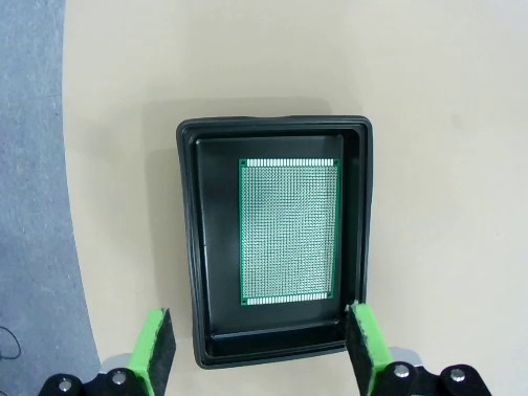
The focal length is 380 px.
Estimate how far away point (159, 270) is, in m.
0.291
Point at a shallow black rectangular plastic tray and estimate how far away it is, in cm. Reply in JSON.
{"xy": [233, 334], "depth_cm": 30.6}
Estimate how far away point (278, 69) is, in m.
0.274
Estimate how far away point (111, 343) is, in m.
0.297
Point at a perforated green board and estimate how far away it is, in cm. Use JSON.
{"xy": [288, 197], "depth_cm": 29.1}
